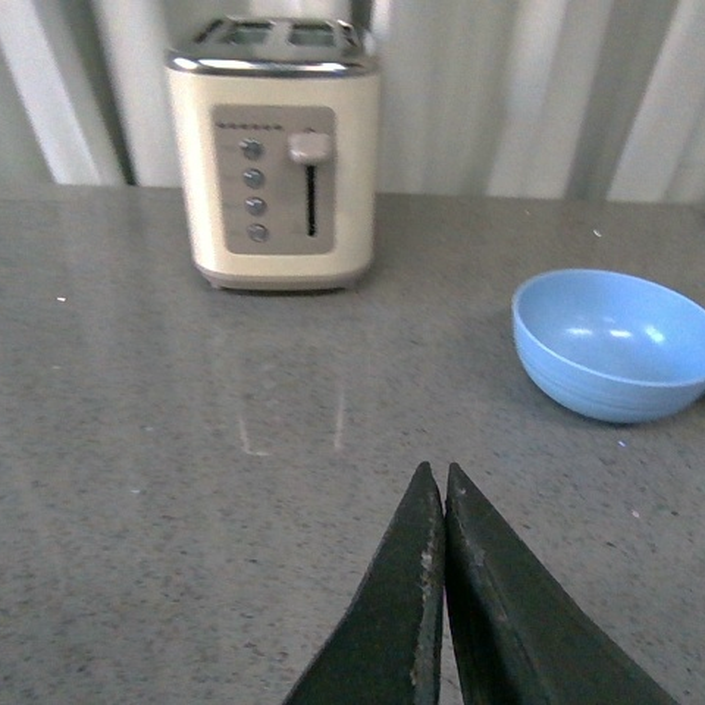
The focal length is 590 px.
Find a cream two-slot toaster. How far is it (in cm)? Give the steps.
Pixel: (273, 94)
Endpoints: (179, 153), (375, 153)
Size in the image = 375 - 179 = 196 px
Actual size ≈ 14.0 cm
Depth = focal length × actual size / size in the image = 590 × 14.0 / 196 = 42.1 cm
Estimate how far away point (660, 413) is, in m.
0.342
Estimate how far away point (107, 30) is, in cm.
58.9
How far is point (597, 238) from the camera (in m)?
0.621
